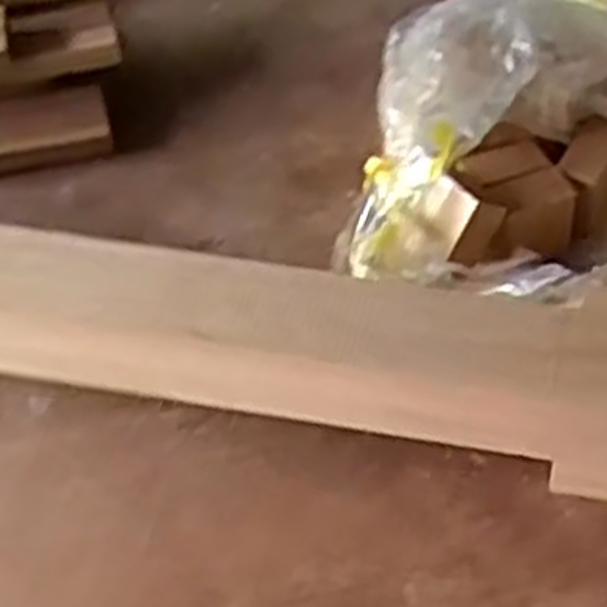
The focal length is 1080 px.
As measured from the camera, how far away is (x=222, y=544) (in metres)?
0.646

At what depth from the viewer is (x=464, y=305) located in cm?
62.7

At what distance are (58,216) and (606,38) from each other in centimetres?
41.4

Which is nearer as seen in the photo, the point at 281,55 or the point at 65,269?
the point at 65,269

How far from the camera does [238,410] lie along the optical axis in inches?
26.06

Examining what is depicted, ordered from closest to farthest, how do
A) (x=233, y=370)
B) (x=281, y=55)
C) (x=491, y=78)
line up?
(x=233, y=370) < (x=491, y=78) < (x=281, y=55)

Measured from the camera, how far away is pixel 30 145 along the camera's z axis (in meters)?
0.858

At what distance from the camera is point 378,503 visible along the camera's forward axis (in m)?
0.653

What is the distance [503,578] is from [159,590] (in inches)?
7.86

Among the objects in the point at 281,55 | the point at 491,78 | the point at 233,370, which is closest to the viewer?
the point at 233,370

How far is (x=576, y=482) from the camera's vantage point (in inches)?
24.83

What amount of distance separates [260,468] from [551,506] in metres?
0.180

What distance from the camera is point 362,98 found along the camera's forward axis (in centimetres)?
89.1

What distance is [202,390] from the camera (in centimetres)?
65.4

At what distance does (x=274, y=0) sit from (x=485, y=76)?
301 mm

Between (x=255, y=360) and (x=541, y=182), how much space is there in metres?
0.244

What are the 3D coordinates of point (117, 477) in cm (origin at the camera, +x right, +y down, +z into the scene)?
(-11.5, 10.8, 68.5)

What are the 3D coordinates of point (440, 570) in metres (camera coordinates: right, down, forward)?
(0.080, 0.156, 0.624)

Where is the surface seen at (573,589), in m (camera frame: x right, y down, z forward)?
(0.154, 0.163, 0.603)

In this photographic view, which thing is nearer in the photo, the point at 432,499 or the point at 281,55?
the point at 432,499

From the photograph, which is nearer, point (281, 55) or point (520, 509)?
point (520, 509)

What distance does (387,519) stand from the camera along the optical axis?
2.116 feet

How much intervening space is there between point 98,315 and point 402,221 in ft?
0.721
